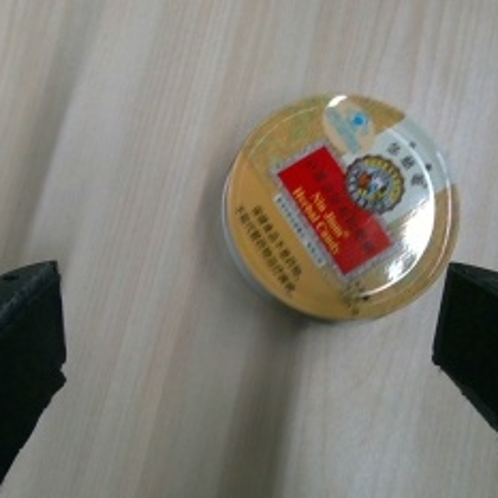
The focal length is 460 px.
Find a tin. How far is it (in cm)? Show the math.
Location: (340, 206)
Edge pixels: (223, 207), (458, 207)
Size in the image = 458 - 223 = 235 px
Physical size: about 7.1 cm
Distance = focal length * physical size / size in the image = 460 * 7.1 / 235 = 13.9 cm
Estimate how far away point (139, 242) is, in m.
0.160
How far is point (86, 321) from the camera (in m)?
0.156
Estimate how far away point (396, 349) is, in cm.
15.5
